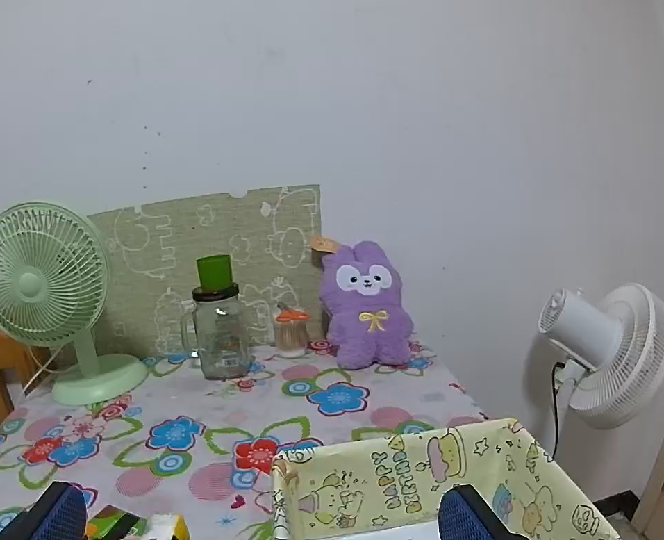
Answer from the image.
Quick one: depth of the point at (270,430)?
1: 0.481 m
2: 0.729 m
1
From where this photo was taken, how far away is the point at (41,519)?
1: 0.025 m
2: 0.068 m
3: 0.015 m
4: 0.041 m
2
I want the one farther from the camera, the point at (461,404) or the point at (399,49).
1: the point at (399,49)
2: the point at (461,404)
1
